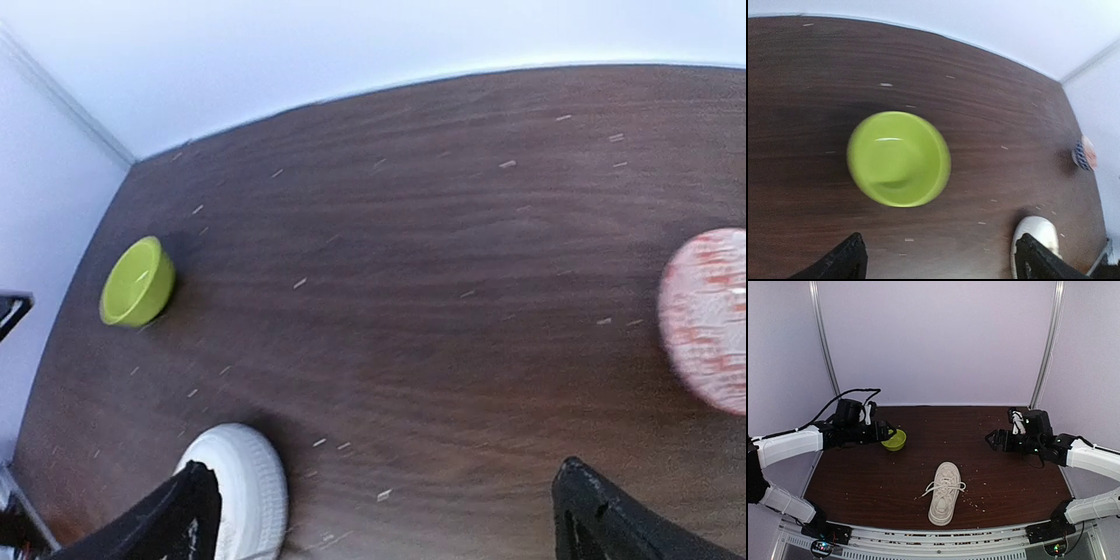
Input: The red-and-white patterned bowl at [707, 317]: how far in front of the fingers, along the direction the hand points, in centimetres? No need to be exact.
Output: About 11 centimeters, forward only.
Input: Lateral shift needed to align the end effector with the red-and-white patterned bowl at [707, 317], in centimetres? No need to be exact.
Output: 22 centimeters right, roughly.
